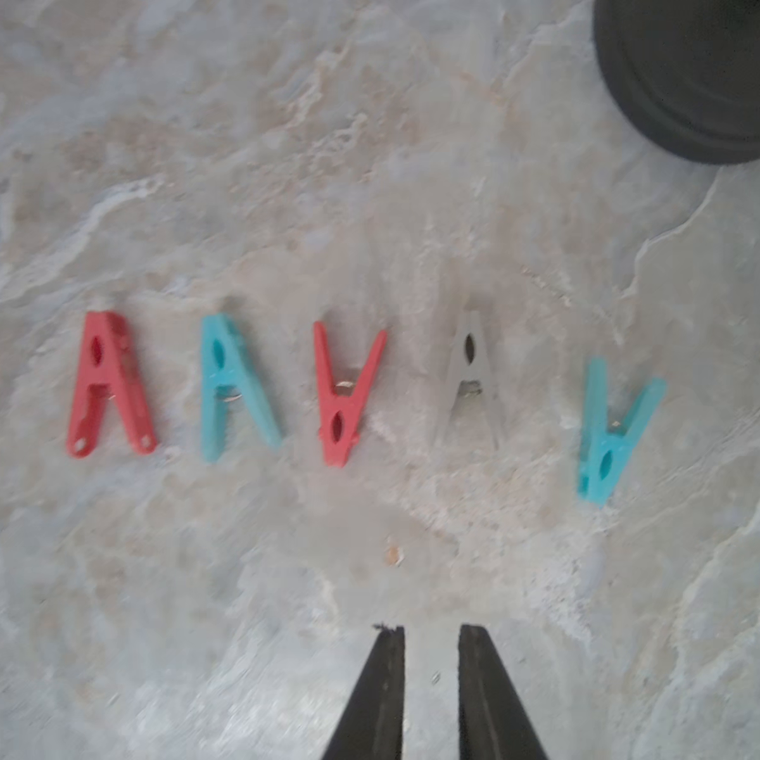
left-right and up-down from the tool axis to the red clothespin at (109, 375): left by 13.0 cm / up by 2.1 cm
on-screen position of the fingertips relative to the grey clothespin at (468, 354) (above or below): below
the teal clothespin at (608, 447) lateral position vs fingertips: right by 7.1 cm
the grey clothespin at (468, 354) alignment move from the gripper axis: right by 1.4 cm / up by 2.5 cm
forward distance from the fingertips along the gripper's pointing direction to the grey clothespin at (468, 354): 10.2 cm
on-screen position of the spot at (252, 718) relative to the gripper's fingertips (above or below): below
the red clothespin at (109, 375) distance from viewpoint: 17.0 cm
